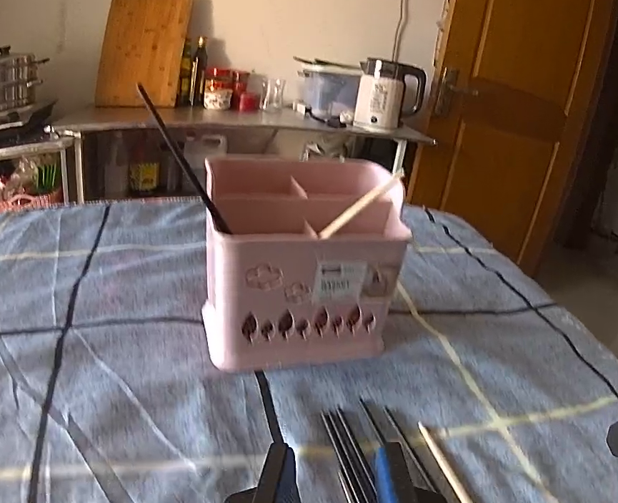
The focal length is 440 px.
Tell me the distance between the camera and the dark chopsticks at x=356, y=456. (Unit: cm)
~26.2 centimetres.
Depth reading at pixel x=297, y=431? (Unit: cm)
~27.6 centimetres.
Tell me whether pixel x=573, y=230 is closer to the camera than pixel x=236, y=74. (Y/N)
N.
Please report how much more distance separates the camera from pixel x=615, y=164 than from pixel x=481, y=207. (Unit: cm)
~116.2 centimetres.
